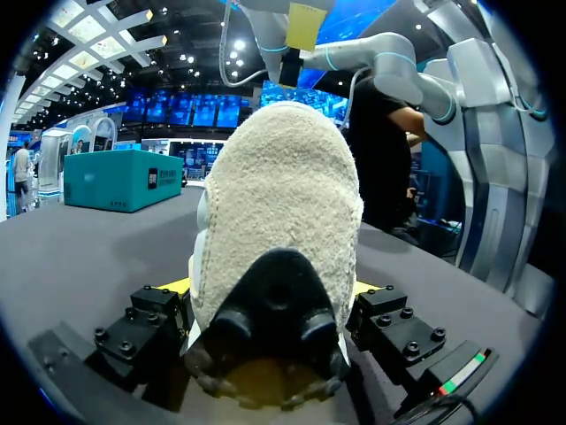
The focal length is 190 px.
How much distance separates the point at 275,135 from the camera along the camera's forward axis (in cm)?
6.8

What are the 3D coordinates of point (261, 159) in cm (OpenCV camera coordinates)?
(-0.6, -1.9, 6.7)

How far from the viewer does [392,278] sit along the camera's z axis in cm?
18.6

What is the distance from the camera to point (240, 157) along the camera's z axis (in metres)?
0.07

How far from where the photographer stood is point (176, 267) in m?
0.17

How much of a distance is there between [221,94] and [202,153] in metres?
1.97

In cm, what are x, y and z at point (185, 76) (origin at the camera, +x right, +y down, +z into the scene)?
(-297.0, -436.5, 430.6)

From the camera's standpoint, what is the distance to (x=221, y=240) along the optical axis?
0.06m

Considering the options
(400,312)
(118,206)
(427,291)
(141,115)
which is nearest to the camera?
(400,312)

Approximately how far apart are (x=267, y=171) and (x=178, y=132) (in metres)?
6.04

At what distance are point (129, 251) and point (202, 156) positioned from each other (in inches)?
221.40

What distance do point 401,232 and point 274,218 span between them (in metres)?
1.61

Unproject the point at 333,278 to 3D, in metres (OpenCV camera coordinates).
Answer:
(0.020, 0.024, 0.063)

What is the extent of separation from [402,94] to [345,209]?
1.668ft

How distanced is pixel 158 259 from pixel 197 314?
150 mm

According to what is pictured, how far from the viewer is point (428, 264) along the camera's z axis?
0.732ft

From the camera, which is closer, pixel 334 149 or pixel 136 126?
pixel 334 149

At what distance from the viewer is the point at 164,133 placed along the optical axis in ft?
15.17

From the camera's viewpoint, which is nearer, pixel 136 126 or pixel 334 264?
pixel 334 264

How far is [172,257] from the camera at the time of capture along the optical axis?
186 millimetres

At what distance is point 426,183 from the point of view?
1.66 m

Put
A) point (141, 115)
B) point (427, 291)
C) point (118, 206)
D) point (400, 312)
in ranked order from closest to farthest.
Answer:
1. point (400, 312)
2. point (427, 291)
3. point (118, 206)
4. point (141, 115)
